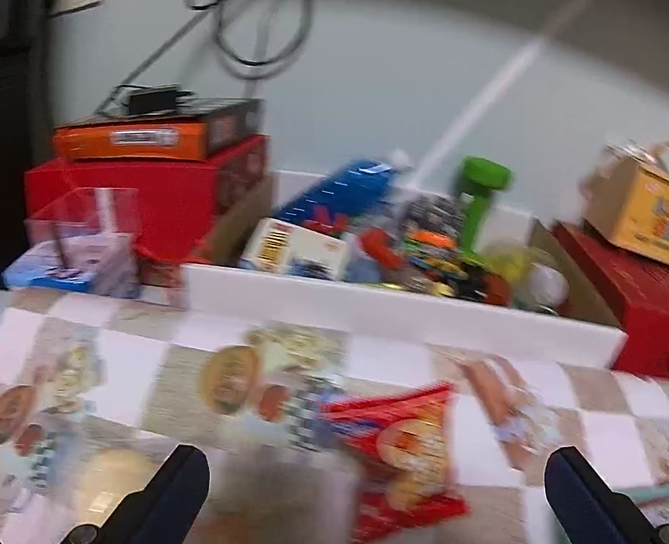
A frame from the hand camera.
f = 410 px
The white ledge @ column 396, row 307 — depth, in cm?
32 cm.

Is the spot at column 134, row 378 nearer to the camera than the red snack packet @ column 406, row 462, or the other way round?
The red snack packet @ column 406, row 462.

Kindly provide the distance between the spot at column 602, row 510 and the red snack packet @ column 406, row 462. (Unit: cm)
12 cm.

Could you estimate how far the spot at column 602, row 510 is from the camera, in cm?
6 cm.

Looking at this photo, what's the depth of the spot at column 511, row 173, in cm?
52 cm.

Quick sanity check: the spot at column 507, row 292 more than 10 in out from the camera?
Yes.

